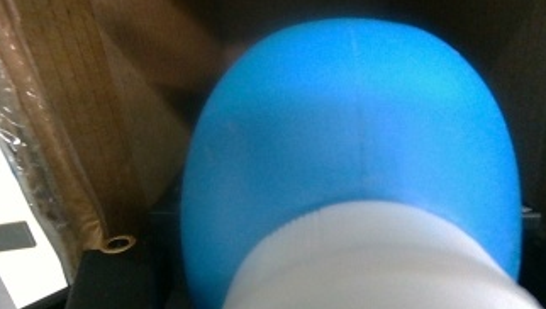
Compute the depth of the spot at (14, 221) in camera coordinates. ~274 mm
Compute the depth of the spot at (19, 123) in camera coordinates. ~53 mm
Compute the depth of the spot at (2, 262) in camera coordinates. ~287 mm
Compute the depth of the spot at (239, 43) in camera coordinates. ~201 mm
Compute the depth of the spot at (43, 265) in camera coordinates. ~284 mm
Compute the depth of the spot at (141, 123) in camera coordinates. ~89 mm
